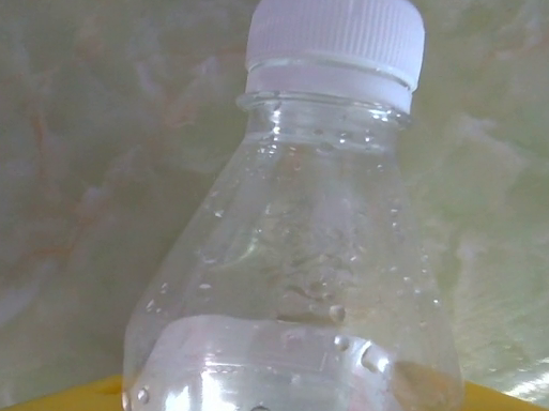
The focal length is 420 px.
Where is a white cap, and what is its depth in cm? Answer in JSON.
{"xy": [326, 36], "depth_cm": 6.6}
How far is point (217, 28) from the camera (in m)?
0.11
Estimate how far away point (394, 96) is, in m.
0.07
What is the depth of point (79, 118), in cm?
11.6
